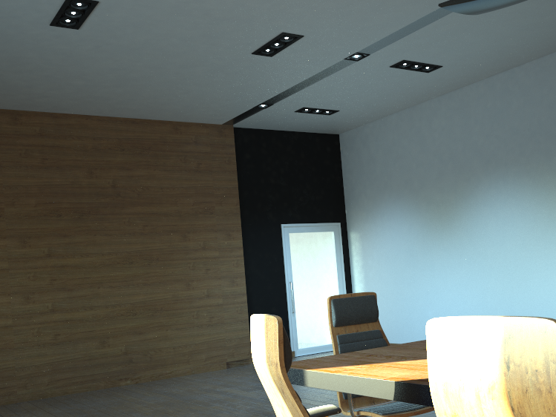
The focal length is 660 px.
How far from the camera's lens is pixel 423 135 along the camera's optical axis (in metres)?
9.81

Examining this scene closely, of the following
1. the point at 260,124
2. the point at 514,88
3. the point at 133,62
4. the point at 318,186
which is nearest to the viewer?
the point at 133,62

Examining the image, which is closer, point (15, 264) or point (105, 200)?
point (15, 264)

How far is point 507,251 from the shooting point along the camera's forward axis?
8.48m

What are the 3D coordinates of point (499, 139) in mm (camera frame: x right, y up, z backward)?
(2909, 911, -8618)

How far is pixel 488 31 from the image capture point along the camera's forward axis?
23.2ft

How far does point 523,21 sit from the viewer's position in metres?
6.84

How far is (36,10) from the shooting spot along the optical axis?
5844 mm

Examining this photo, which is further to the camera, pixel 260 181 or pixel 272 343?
pixel 260 181

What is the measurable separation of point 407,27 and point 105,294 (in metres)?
5.20

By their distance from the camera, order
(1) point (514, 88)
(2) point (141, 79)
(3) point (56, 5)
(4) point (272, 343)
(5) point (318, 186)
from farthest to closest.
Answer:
(5) point (318, 186) → (1) point (514, 88) → (2) point (141, 79) → (3) point (56, 5) → (4) point (272, 343)

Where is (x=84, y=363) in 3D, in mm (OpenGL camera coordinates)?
(-2551, -2048, -8685)

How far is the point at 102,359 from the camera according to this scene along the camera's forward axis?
881cm

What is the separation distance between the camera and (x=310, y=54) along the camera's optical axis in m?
7.40

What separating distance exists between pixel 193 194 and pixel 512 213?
4.53m

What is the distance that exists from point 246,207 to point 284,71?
9.85 ft

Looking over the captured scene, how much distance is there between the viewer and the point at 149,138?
962 centimetres

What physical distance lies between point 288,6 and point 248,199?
4701 millimetres

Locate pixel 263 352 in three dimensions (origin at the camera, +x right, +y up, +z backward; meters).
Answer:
(-0.05, -0.54, -2.45)

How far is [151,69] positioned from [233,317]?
405cm

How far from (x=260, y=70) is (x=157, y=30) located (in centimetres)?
168

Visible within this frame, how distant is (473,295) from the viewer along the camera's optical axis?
29.4ft
